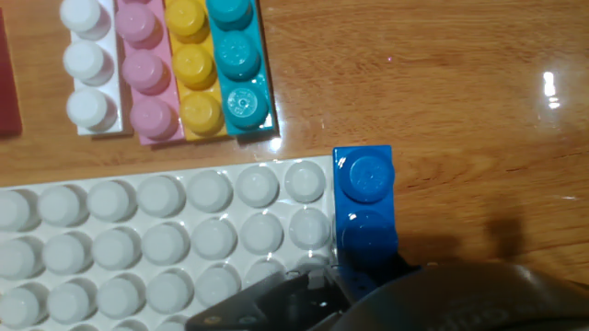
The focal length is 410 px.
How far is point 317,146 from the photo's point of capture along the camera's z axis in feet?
1.009

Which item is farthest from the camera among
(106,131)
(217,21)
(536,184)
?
(536,184)

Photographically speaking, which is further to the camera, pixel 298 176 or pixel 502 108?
pixel 502 108

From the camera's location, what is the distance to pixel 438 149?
30.8 cm

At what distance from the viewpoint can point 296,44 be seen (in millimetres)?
309

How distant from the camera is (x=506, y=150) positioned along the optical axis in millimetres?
308

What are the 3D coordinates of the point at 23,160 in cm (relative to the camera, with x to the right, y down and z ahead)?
(-20.3, -0.5, 30.6)

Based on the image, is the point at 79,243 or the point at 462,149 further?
the point at 462,149

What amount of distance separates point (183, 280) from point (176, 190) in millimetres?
60

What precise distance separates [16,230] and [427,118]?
11.51 inches

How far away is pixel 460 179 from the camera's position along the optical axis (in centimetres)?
30.7

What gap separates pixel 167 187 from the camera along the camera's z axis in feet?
0.892

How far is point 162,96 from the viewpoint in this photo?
11.31 inches

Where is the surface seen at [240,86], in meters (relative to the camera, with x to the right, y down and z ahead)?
(-0.037, -0.050, 0.256)

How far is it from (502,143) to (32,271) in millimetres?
336

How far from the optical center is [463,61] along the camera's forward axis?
31.0 centimetres

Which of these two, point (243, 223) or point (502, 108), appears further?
point (502, 108)

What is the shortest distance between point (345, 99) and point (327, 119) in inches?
0.80

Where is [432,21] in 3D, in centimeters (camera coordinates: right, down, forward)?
(9.8, -10.9, 31.1)

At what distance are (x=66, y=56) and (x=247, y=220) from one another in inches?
6.22

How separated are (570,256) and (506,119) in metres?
0.111

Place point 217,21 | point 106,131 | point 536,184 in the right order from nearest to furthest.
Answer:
point 217,21 → point 106,131 → point 536,184

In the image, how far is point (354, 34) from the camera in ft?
1.017
